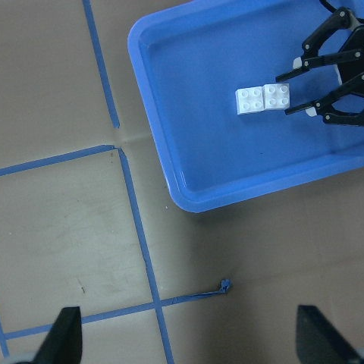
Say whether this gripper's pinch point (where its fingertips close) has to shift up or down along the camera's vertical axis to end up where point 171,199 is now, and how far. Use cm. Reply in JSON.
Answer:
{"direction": "up", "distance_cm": 3.3}

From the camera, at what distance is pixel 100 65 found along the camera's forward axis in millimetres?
486

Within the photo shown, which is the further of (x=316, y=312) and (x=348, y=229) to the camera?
(x=348, y=229)

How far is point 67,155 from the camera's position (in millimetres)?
494

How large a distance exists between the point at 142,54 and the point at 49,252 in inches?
12.18

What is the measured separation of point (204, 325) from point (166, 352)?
6.9 cm

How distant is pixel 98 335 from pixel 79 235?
15.3 centimetres

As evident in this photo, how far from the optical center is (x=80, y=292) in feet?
1.673

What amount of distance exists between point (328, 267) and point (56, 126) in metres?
0.438

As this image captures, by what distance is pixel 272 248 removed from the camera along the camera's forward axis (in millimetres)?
512

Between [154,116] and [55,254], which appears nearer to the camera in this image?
[154,116]

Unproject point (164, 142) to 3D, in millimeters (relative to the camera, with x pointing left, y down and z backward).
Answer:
(23, -53, -463)

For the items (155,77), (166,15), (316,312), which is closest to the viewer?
(316,312)

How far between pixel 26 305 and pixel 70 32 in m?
0.399

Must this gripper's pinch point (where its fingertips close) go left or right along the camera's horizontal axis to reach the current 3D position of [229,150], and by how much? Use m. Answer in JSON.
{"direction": "right", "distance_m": 0.063}

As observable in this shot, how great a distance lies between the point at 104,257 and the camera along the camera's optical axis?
50.7cm

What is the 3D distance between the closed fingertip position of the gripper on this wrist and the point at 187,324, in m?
0.388

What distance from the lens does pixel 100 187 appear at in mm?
499

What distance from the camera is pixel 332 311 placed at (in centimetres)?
52.2

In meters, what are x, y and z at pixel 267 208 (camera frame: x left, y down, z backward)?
(-0.121, 0.037, -0.508)

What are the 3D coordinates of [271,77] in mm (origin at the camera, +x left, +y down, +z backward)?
(-124, -144, -493)

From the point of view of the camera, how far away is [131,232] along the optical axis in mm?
505

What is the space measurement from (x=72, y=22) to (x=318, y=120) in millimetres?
368

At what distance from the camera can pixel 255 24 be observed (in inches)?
19.15

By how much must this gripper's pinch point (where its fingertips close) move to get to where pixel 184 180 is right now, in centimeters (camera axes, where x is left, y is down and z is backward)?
(0.0, -6.1, -33.9)

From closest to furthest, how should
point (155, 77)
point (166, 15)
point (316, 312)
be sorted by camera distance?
point (316, 312) → point (166, 15) → point (155, 77)

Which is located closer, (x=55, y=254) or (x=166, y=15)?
(x=166, y=15)
